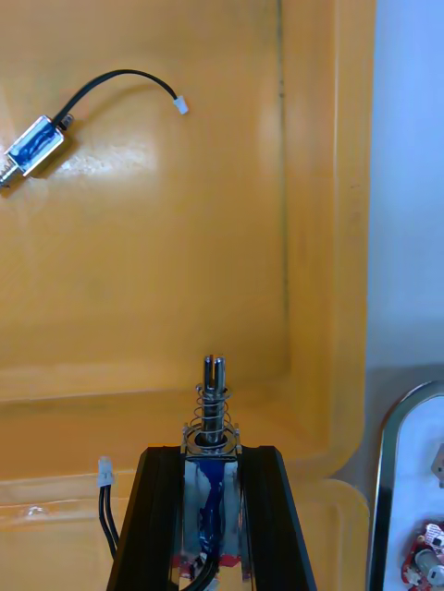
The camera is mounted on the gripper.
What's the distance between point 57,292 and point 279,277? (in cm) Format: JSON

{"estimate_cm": 13.5}

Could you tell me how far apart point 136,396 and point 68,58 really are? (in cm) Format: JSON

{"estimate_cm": 19.9}

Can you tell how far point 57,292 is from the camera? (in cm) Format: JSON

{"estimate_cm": 22.0}

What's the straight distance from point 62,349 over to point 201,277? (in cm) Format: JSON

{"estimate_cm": 9.9}

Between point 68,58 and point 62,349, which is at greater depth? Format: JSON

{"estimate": "point 62,349"}

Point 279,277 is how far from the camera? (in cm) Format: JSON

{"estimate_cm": 22.3}

